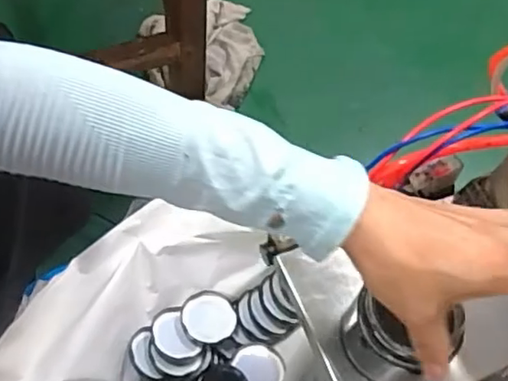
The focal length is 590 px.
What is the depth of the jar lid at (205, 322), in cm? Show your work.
Endpoints: (180, 318), (236, 318)
Real size ≈ 6.7 cm
Size in pixels = 236 − 180 = 56 px
Distance from the camera = focal length × real size / size in pixels = 590 × 6.7 / 56 = 70.6 cm
